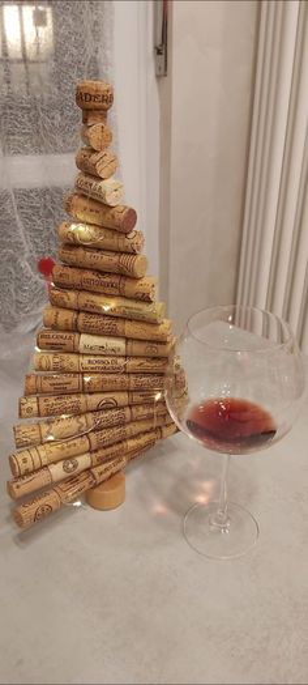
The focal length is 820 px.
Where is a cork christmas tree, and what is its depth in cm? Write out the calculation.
Location: (94, 344)
Edges: (71, 501), (110, 85)
Size in the image = √((110 − 71)² + (501 − 85)²) = 418 px
Actual size ≈ 38.5 cm
Depth = focal length × actual size ÷ size in the image = 820 × 38.5 ÷ 418 = 75.5 cm
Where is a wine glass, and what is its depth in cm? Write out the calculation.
Location: (231, 407)
Edges: (218, 556), (242, 307)
Size in the image = √((242 − 218)² + (556 − 307)²) = 250 px
Actual size ≈ 22.7 cm
Depth = focal length × actual size ÷ size in the image = 820 × 22.7 ÷ 250 = 74.5 cm
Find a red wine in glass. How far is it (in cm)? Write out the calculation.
Location: (231, 425)
Edges: (187, 420), (276, 430)
Size in the image = √((276 − 187)² + (430 − 420)²) = 90 px
Actual size ≈ 7.9 cm
Depth = focal length × actual size ÷ size in the image = 820 × 7.9 ÷ 90 = 72.0 cm
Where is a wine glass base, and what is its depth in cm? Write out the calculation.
Location: (219, 535)
Edges: (184, 527), (257, 536)
Size in the image = √((257 − 184)² + (536 − 527)²) = 74 px
Actual size ≈ 6.6 cm
Depth = focal length × actual size ÷ size in the image = 820 × 6.6 ÷ 74 = 73.1 cm
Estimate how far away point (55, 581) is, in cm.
68.3
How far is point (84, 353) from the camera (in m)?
0.768
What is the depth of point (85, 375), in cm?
76.6
